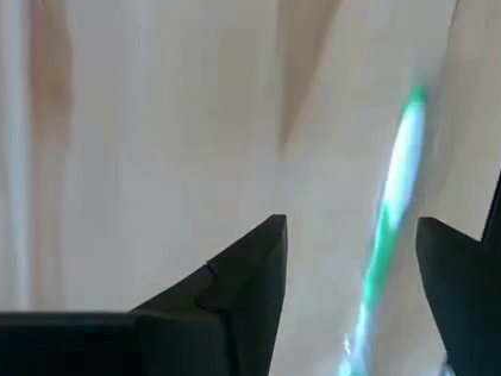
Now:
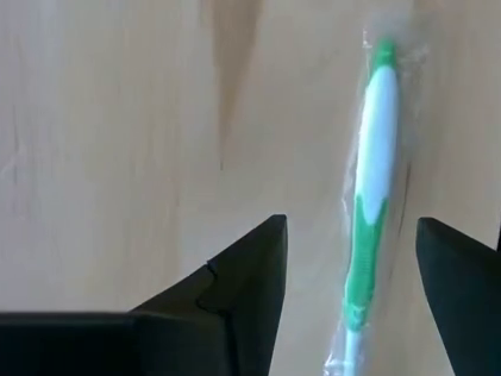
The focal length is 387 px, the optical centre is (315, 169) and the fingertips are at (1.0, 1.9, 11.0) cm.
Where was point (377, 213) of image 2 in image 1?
[399, 220]
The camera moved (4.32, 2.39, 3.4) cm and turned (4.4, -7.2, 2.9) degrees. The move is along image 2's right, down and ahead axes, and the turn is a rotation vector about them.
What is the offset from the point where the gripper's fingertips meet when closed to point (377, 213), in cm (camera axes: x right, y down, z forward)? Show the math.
Match in image 1: (399, 220)
Lens distortion: small
With the camera's turn undone = (399, 220) rotated by (-4.4, 7.2, -2.9) degrees = (457, 247)
Parallax in x = 457 - 377 = 80 px
Pixels from centre = 457 - 315 = 142 px
Depth = (focal length × move right - pixels from centre × move ahead) / parallax = (387 × 4.32 - 142 × 3.4) / 80 = (1671.84 - 482.8) / 80 = 1189.04 / 80 = 14.9 cm
Right of the camera = (x - centre x) × depth / focal length = (377 - 315) × 14.9 / 387 = 2.4 cm
Down from the camera = (y - centre y) × depth / focal length = (213 - 169) × 14.9 / 387 = 1.7 cm
From the fingertips = (right, down, depth) - fingertips = (2.4, 1.7, 14.9) - (1.0, 1.9, 11.0) = (1.4, -0.2, 3.9) cm
Between the fingers? no
